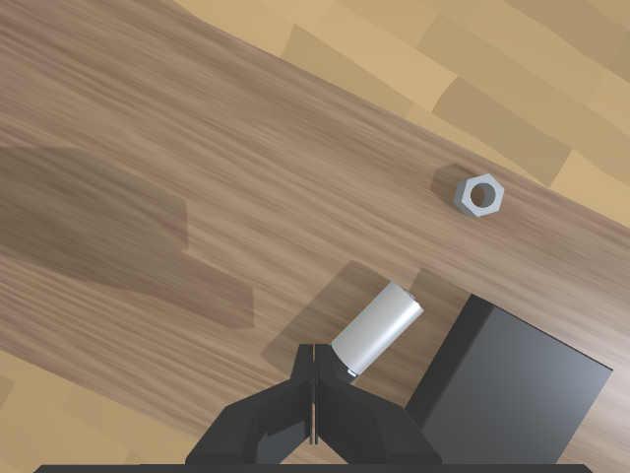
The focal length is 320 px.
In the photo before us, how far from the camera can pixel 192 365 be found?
175 mm

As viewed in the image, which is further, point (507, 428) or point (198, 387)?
point (198, 387)

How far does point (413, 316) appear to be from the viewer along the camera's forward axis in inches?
6.09

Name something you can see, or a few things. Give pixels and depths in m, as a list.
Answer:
- nut (489,194): 0.165 m
- box (503,390): 0.153 m
- battery (372,332): 0.153 m

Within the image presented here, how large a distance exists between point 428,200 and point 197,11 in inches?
6.12

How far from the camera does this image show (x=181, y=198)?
170 mm

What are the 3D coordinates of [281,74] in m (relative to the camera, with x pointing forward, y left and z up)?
(0.166, 0.018, 0.084)

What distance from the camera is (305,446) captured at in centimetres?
17.8

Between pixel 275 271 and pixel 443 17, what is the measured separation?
0.521 feet

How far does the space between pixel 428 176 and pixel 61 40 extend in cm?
20.3

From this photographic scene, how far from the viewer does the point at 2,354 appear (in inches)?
6.95

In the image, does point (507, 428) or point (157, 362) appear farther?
point (157, 362)

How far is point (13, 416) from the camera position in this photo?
17.9cm

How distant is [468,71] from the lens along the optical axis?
0.550 ft

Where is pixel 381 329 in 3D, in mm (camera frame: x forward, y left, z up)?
(153, -32, -44)

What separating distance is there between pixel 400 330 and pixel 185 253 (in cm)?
11.8

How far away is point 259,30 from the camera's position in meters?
0.166
